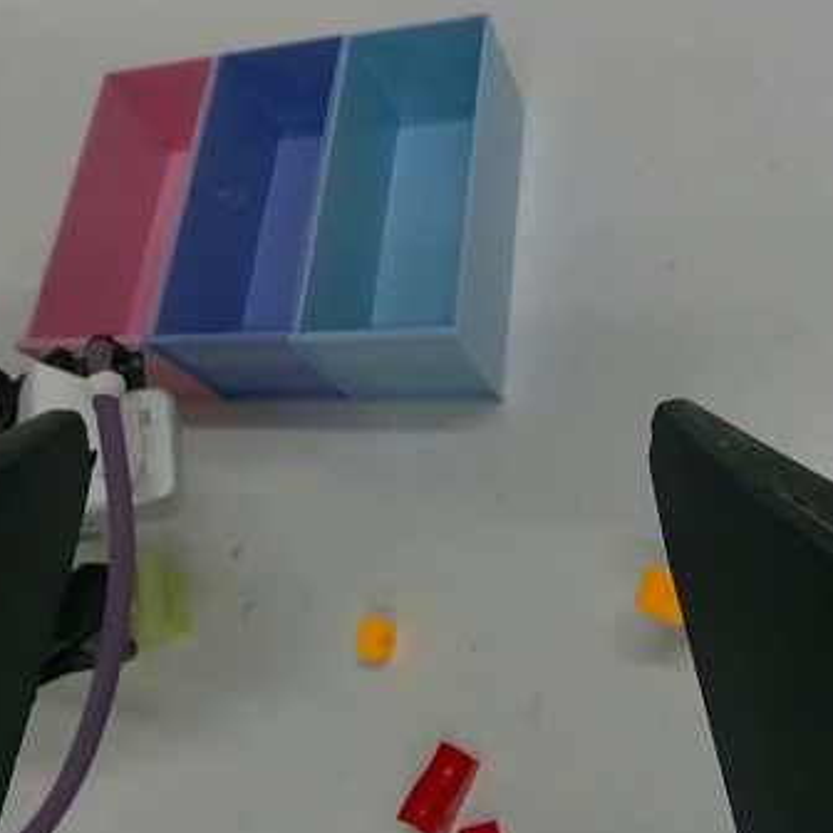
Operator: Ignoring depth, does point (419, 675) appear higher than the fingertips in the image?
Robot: No.
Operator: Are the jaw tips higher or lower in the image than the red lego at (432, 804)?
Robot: In the image, the jaw tips appear higher than the red lego at (432, 804).
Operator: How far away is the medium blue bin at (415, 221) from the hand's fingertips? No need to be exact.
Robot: I estimate 357 mm.
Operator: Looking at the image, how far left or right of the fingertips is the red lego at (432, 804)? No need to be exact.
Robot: I'd say 17 mm to the right.
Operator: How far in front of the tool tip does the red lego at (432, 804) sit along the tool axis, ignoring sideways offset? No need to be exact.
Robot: About 10 mm, forward only.
